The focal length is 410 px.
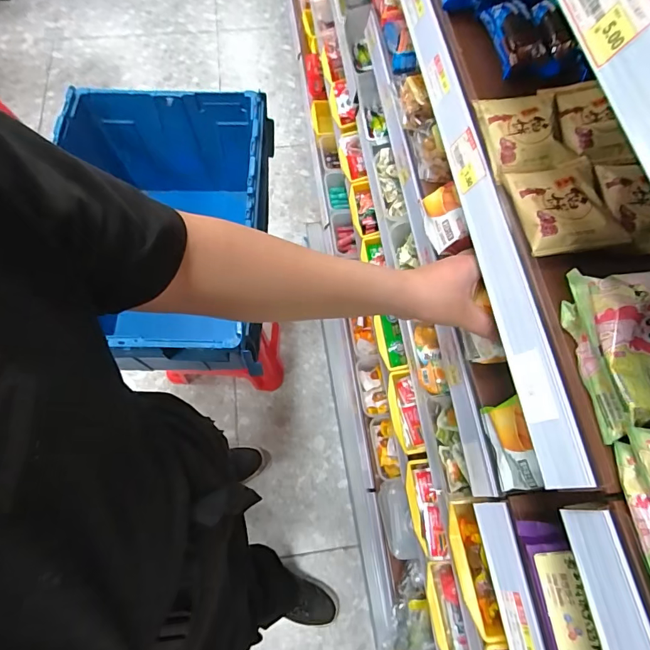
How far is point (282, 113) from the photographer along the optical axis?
6.652 ft

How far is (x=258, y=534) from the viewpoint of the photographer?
1.262 meters

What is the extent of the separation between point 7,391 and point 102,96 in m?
0.943

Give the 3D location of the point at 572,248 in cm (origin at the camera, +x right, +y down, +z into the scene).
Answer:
(23.6, -7.3, 38.8)

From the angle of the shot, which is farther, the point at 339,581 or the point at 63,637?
the point at 339,581

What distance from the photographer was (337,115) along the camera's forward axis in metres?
1.266

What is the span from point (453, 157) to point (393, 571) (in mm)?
1016

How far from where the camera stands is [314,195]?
1.761 metres

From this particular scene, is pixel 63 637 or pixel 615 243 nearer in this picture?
pixel 63 637

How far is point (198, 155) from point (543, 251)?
903 millimetres

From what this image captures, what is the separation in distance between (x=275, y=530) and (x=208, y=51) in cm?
233.0

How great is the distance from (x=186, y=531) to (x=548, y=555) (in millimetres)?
363

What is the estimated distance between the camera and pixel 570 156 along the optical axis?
43.4cm

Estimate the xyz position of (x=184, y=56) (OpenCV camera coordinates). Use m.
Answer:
(-0.730, -1.397, 2.118)

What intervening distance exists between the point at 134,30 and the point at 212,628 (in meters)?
2.802

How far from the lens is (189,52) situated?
2.125 metres

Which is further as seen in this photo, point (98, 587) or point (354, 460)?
point (354, 460)

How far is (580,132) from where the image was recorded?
443mm

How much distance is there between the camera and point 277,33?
226.9 cm

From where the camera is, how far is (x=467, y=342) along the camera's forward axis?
0.508 m

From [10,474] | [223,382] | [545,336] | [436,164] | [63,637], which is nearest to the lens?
[10,474]

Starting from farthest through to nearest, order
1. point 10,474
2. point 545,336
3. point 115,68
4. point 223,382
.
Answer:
point 115,68 > point 223,382 > point 545,336 > point 10,474

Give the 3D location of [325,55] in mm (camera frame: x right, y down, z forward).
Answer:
(3, -906, 1366)
